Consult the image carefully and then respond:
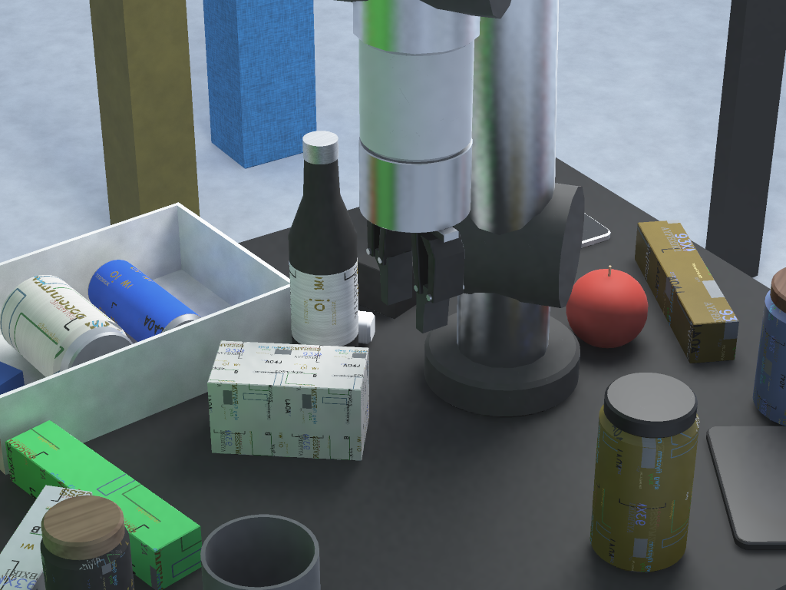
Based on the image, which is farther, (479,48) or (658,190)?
(658,190)

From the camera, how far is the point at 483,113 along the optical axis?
4.531 ft

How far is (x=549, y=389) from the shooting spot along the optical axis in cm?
151.2

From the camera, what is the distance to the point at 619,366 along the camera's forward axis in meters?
1.587

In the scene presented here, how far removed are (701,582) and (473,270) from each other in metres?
0.324

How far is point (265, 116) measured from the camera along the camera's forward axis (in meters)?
3.423

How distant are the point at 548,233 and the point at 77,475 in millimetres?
430

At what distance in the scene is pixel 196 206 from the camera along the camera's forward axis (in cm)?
312.3

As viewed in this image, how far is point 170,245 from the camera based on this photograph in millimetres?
1712

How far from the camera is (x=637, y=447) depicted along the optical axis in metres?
1.274

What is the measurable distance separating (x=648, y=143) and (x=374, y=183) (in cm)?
249.0

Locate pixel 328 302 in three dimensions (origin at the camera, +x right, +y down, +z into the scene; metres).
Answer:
(-0.056, 0.006, 1.515)

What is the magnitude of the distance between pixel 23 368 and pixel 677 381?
2.008ft

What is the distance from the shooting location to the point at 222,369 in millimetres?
1451

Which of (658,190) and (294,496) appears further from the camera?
(658,190)

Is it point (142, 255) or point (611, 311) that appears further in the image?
point (142, 255)

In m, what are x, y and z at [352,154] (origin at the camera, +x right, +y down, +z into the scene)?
(-0.081, -0.283, 3.511)
